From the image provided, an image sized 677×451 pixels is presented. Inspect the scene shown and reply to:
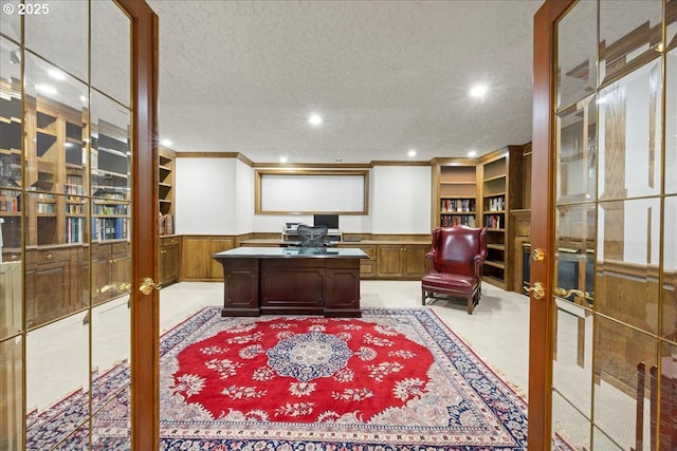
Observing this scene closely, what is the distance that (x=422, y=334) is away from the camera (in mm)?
2883

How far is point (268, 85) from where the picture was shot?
2604 mm

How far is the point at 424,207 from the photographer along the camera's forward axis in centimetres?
580

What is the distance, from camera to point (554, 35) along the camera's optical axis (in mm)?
1069

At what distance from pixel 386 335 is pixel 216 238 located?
388 cm

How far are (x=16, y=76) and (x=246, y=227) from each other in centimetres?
529

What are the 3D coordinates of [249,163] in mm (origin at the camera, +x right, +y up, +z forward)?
(-1942, 1356, 5793)

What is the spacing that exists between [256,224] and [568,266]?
5.82 m

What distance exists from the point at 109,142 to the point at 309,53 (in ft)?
5.39

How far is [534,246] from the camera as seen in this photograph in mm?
1148

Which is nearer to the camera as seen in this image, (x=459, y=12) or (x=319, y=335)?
(x=459, y=12)

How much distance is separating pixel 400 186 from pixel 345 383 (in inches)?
178

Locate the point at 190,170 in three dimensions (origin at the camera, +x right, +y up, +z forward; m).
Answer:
(-2.90, 1.08, 5.23)

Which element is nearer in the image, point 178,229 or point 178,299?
point 178,299

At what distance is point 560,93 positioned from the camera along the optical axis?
42.0 inches

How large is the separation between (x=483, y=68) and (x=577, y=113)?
1.58 metres

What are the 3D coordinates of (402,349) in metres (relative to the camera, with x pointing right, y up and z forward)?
(0.61, -1.18, 2.54)

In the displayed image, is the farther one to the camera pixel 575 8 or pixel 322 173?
pixel 322 173

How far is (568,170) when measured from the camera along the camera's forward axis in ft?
3.48

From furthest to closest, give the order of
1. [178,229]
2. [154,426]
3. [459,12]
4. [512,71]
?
[178,229] → [512,71] → [459,12] → [154,426]

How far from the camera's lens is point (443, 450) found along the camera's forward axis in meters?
1.43

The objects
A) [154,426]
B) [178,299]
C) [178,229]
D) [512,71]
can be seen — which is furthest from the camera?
[178,229]

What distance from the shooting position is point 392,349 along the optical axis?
2.53 m
